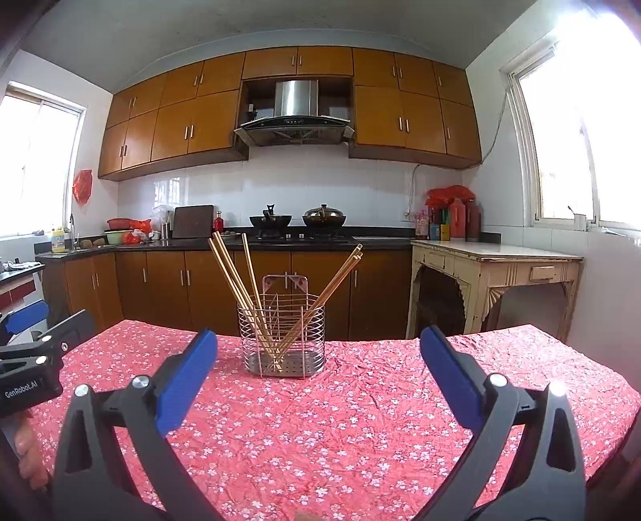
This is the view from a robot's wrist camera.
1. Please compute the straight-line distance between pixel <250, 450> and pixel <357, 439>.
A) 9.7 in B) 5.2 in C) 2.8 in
B)
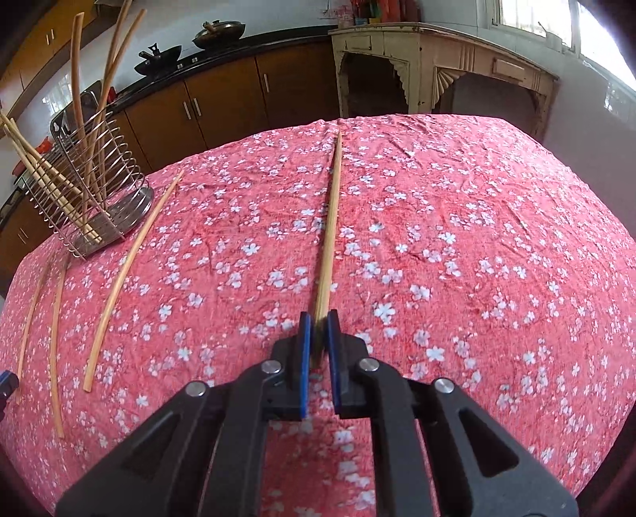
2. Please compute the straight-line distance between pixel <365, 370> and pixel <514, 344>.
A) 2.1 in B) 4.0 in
B)
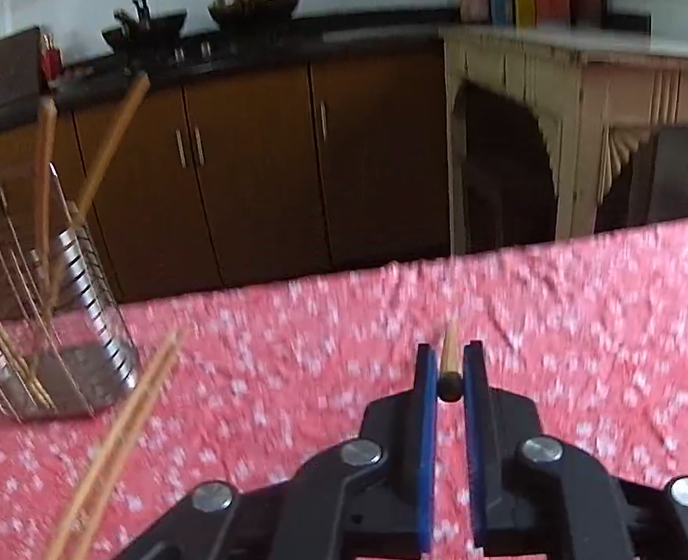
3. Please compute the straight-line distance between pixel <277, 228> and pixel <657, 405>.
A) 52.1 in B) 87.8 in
A)
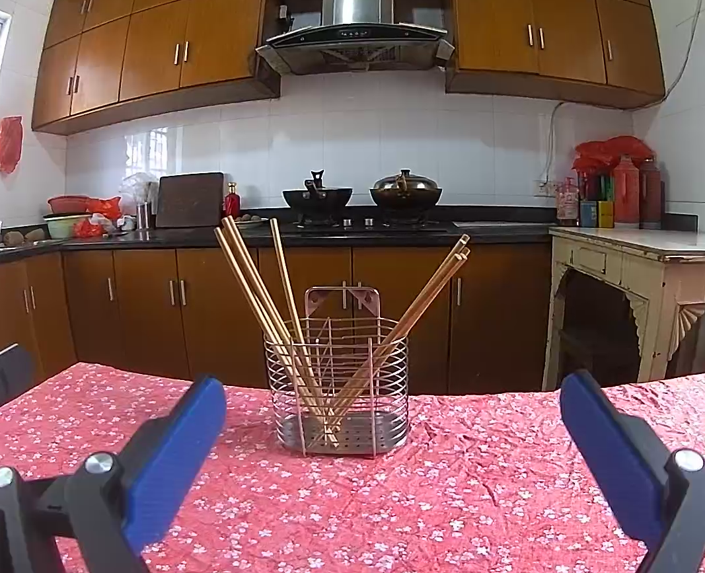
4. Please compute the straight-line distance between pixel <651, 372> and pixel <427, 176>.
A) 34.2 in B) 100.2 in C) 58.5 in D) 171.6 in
C)
